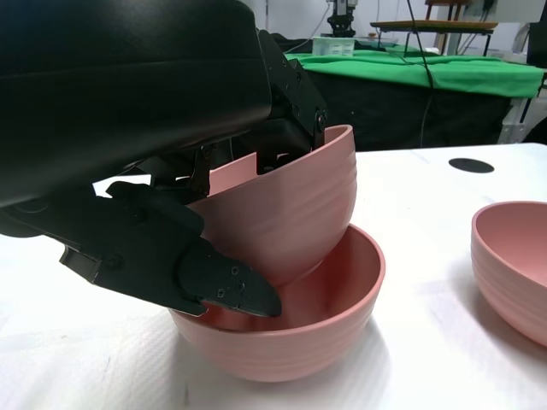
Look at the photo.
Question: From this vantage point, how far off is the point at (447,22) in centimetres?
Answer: Approximately 97.3 centimetres.

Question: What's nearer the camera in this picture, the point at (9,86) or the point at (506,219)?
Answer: The point at (9,86).

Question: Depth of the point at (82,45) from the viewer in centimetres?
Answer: Approximately 5.5 centimetres.

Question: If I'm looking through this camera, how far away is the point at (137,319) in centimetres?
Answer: Approximately 22.6 centimetres.

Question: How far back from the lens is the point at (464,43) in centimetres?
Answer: Approximately 133.6 centimetres.

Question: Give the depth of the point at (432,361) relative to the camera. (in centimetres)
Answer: Approximately 19.9 centimetres.

